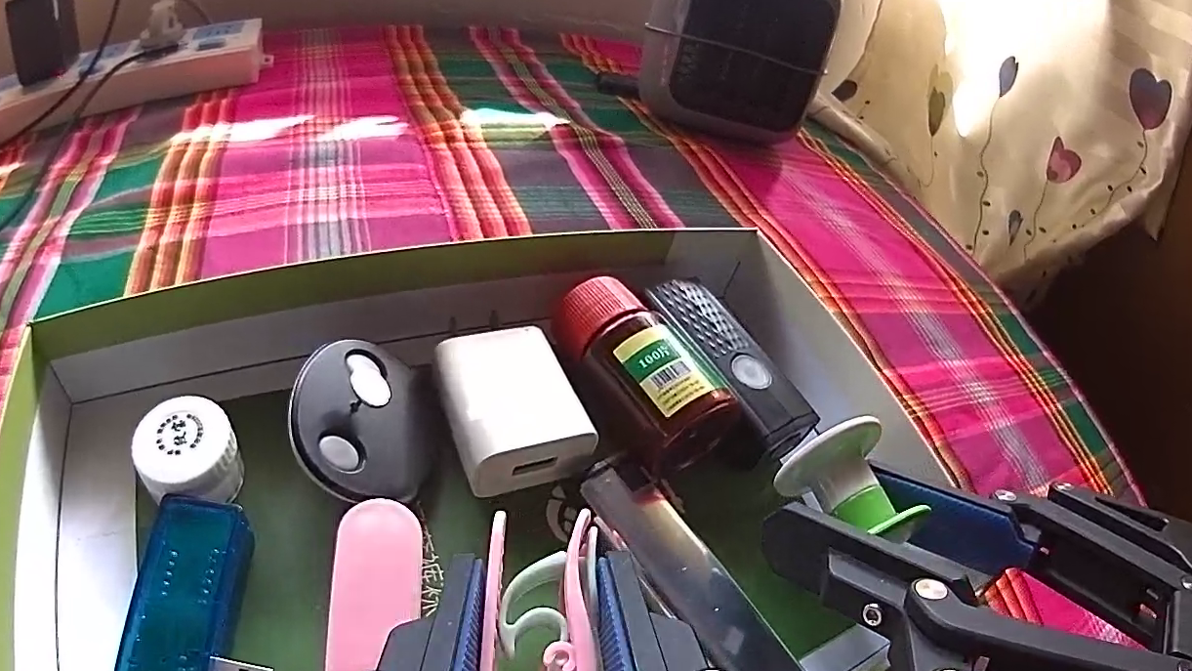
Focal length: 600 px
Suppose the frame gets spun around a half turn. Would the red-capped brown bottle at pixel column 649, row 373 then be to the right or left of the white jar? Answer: left
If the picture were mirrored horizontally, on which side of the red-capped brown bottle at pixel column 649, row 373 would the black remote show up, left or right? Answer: right
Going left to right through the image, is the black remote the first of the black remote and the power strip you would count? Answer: no
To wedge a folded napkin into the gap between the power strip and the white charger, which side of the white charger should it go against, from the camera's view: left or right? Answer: left
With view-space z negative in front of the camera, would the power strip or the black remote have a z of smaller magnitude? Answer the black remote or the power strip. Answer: the black remote
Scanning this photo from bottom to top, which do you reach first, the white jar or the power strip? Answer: the white jar
